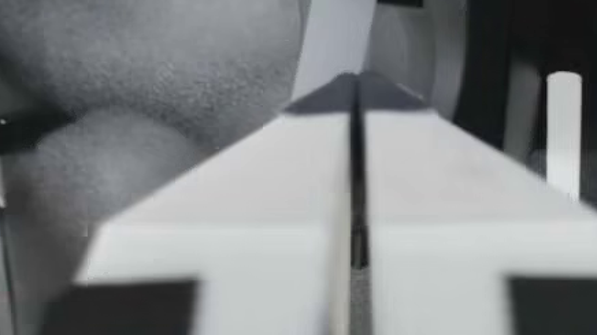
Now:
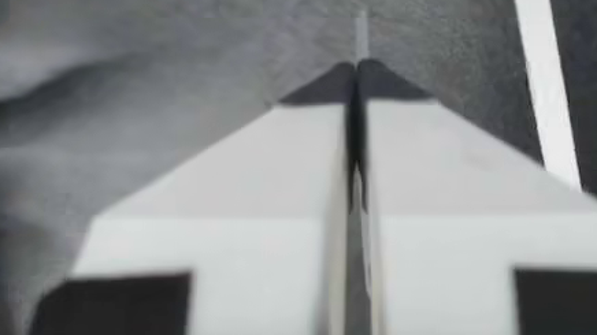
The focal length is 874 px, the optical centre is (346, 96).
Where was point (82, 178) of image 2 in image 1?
hidden
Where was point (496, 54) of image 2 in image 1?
hidden
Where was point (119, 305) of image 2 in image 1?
on the gripper
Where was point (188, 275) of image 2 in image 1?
on the gripper
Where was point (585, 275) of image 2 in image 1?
on the gripper
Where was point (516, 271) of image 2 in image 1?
on the gripper
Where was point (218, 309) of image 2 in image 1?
on the gripper
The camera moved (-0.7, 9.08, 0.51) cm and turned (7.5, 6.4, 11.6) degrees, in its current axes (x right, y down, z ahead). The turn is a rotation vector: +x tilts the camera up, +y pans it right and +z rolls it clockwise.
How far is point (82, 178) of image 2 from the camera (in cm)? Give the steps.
In image 1: hidden, so can't triangulate
Depth by eye ~ 33.9 cm
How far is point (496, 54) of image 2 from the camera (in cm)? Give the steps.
In image 1: hidden, so can't triangulate
Depth by eye ~ 23.3 cm
